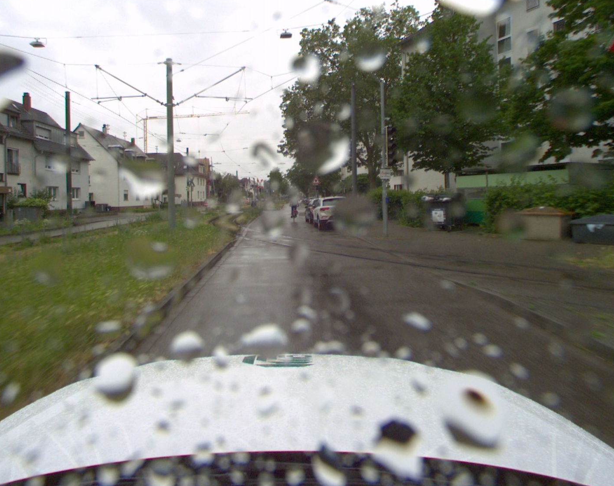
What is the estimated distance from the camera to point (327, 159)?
4841 centimetres

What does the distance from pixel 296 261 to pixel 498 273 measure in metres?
4.25

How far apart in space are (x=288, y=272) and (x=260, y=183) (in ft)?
157

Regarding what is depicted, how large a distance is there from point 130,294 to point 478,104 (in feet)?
57.9

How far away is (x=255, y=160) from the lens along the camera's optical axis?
5449 cm

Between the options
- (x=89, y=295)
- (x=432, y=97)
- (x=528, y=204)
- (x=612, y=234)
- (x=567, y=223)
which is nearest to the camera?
(x=89, y=295)

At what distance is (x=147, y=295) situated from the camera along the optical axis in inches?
222

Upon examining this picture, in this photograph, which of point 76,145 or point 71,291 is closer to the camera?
point 71,291

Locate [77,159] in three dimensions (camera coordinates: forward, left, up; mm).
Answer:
(41848, 24219, 8659)

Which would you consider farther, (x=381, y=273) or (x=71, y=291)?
(x=381, y=273)

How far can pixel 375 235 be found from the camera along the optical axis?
604 inches

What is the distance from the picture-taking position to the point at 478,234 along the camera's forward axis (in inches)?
586

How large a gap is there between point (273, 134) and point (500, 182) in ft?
135

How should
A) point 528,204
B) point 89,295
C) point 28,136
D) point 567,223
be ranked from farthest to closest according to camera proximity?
point 28,136 → point 528,204 → point 567,223 → point 89,295

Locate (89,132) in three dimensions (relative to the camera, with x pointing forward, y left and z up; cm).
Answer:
(5149, 2845, 1413)

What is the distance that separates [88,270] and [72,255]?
2.30 m

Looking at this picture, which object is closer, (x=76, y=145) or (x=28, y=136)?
(x=28, y=136)

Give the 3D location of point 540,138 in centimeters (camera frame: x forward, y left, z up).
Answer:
(1405, -747, 336)

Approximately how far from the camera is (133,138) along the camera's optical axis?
226 feet

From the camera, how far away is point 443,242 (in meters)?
12.9

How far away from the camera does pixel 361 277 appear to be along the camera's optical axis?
8132 mm

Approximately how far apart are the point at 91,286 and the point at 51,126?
1585 inches

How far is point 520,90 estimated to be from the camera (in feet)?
45.4
